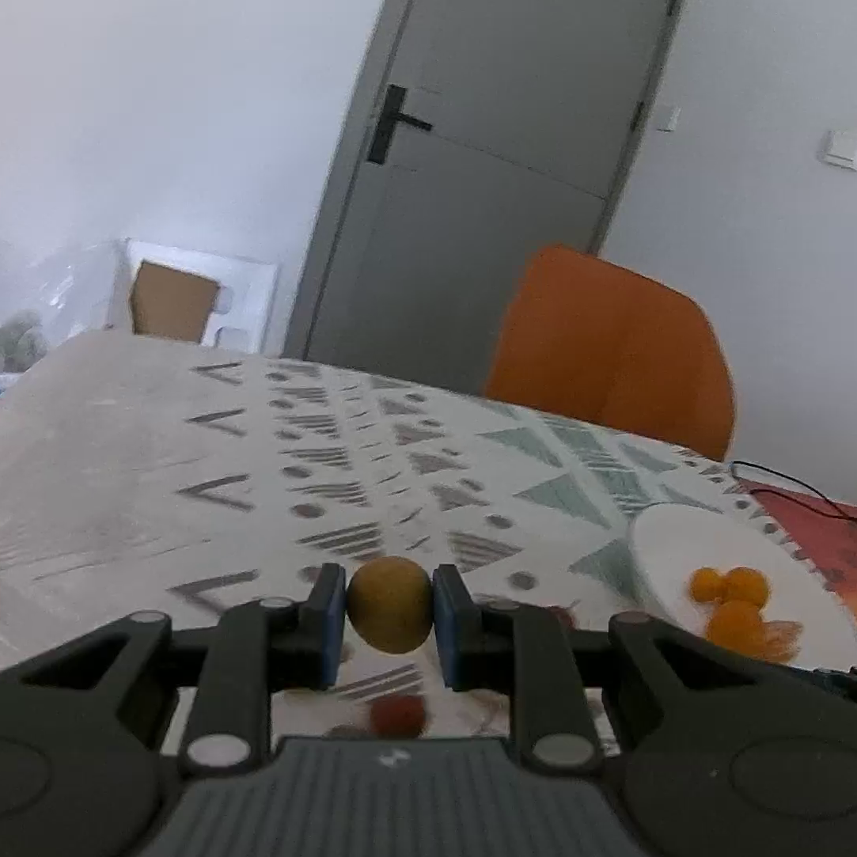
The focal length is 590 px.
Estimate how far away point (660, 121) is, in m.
1.503
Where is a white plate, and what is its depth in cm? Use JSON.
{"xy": [676, 540], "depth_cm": 39.3}
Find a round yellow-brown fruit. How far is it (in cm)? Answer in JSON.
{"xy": [391, 594], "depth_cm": 13.2}
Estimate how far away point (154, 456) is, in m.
0.343
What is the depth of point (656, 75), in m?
1.499
